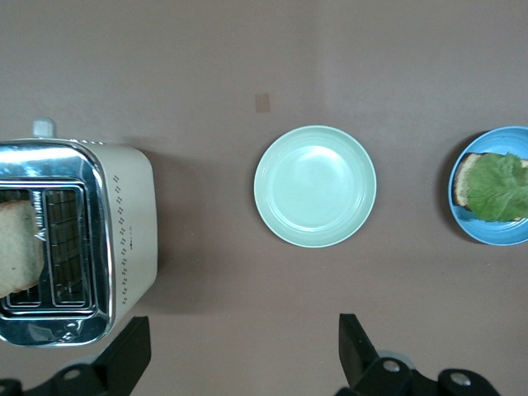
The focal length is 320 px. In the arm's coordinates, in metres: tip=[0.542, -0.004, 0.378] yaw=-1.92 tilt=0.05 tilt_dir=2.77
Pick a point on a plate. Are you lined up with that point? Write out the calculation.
Plate: pixel (314, 189)
Going straight down, the gripper lands at: (260, 209)
Gap right in the picture ≈ 0.091 m
Gap up in the picture ≈ 0.029 m
Picture right, in the arm's axes = (cos(yaw), sin(yaw)) = (cos(-1.92), sin(-1.92)) = (-0.342, -0.940)
Picture up, in the arm's axes = (-sin(yaw), cos(yaw)) = (0.940, -0.342)
Move = gap right × picture right + gap up × picture up = 0.091 × (-0.342, -0.940) + 0.029 × (0.940, -0.342) = (-0.004, -0.095) m
New position = tip + move = (0.542, -0.004) + (-0.004, -0.095) = (0.538, -0.099) m
Distance to move = √((-0.004)² + (-0.095)²) = 0.095 m
Lined up (within 0.02 m)? 0.095 ≥ 0.02, so no
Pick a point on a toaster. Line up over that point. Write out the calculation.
Toaster: pixel (88, 189)
Going straight down, the gripper lands at: (260, 209)
Gap right in the picture ≈ -0.189 m
Gap up in the picture ≈ 0.052 m
Picture right, in the arm's axes = (cos(yaw), sin(yaw)) = (cos(-1.92), sin(-1.92)) = (-0.342, -0.940)
Picture up, in the arm's axes = (-sin(yaw), cos(yaw)) = (0.940, -0.342)
Move = gap right × picture right + gap up × picture up = -0.189 × (-0.342, -0.940) + 0.052 × (0.940, -0.342) = (0.114, 0.160) m
New position = tip + move = (0.542, -0.004) + (0.114, 0.160) = (0.656, 0.156) m
Distance to move = √(0.114² + 0.160²) = 0.196 m
Lined up already (within 0.02 m)? 0.196 ≥ 0.02, so no
